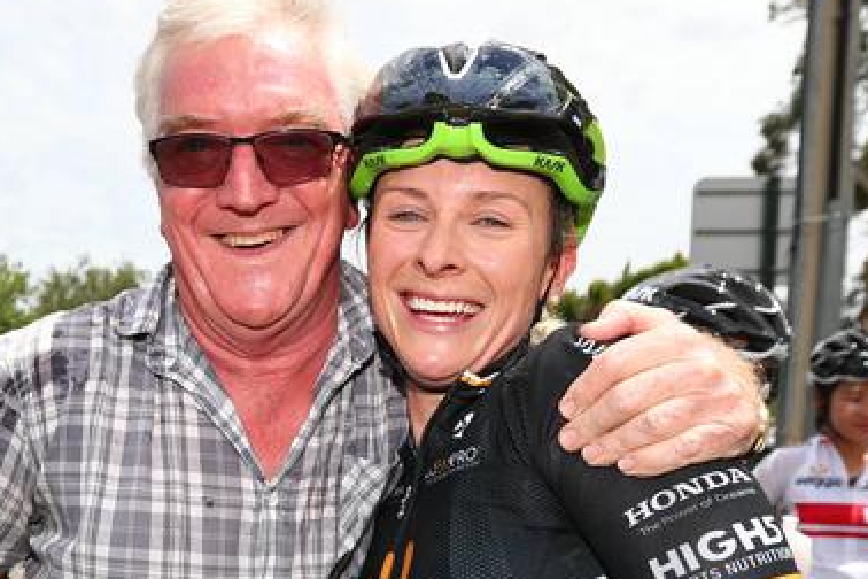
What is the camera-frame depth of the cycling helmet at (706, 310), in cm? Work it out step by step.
Edges: (635, 284), (785, 357)
True size parallel to the image plane ≈ 34.9 cm
Size in pixels = √((785 - 635)² + (357 - 284)²) = 167 px
Focal length ≈ 970 px
Depth = focal length × true size / size in pixels = 970 × 34.9 / 167 = 202.7 cm
